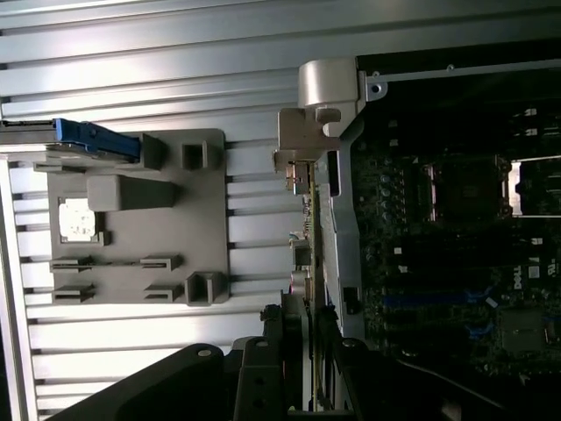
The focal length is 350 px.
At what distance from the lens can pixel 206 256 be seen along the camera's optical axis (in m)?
0.413

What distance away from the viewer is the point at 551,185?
0.373 meters

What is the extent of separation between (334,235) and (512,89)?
9.12 inches

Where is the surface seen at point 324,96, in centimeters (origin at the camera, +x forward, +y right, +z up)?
(23.5, 3.1, 8.0)

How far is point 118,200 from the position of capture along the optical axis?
0.891 feet

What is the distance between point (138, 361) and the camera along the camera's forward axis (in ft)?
1.409

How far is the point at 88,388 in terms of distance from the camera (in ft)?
1.436

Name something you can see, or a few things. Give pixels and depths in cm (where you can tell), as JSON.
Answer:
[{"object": "motherboard", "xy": [456, 228], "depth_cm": 37.9}, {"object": "gpu", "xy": [313, 254]}]

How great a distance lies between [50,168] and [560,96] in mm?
549

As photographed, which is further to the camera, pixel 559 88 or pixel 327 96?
pixel 559 88

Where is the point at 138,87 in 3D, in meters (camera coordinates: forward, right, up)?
(0.411, -0.169, 0.153)

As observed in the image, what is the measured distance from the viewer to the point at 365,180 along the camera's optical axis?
15.09 inches

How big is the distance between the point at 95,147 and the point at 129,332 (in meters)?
0.249

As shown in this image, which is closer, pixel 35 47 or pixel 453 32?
pixel 453 32

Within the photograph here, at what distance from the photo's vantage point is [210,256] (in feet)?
1.353

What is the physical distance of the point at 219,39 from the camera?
401 mm

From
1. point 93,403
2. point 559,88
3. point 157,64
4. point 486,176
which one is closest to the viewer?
point 93,403

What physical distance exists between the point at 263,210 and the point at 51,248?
10.73 inches
